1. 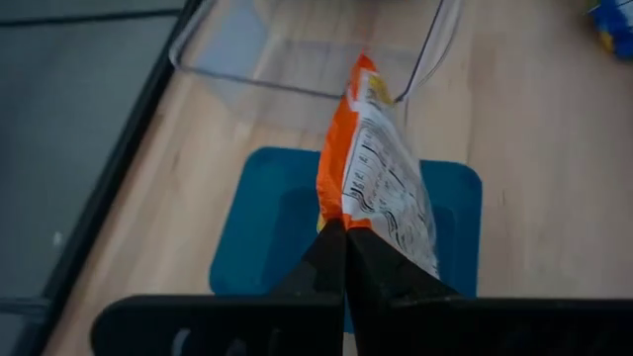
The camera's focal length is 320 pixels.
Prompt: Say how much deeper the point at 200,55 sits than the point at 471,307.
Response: My estimate is 29.7 centimeters.

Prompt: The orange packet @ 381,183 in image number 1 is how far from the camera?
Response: That's 12.1 centimeters.

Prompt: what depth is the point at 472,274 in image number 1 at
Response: Roughly 21.2 centimeters.

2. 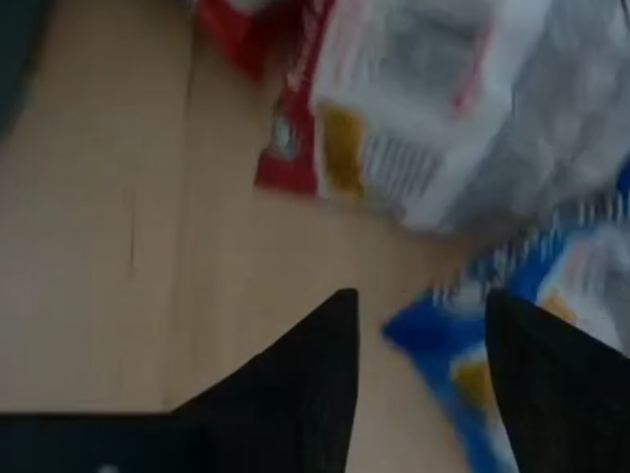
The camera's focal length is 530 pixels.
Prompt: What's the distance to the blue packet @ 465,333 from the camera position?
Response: I'd say 11.7 centimeters.

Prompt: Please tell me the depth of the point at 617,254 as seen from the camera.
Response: Roughly 14.7 centimeters.

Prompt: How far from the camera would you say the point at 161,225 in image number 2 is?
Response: I'd estimate 18.1 centimeters.

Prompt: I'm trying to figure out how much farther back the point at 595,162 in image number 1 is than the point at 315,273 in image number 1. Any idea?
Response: My estimate is 19.5 centimeters.

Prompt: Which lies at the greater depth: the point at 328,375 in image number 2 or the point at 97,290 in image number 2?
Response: The point at 97,290 in image number 2 is deeper.

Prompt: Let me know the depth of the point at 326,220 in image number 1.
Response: Estimated at 10.5 centimeters.

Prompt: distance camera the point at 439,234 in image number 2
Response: 18.2 centimeters from the camera.

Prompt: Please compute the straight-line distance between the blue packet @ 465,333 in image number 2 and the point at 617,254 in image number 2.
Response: My estimate is 6.5 centimeters.

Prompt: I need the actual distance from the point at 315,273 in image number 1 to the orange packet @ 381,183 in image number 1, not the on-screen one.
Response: I get 6.1 centimeters.

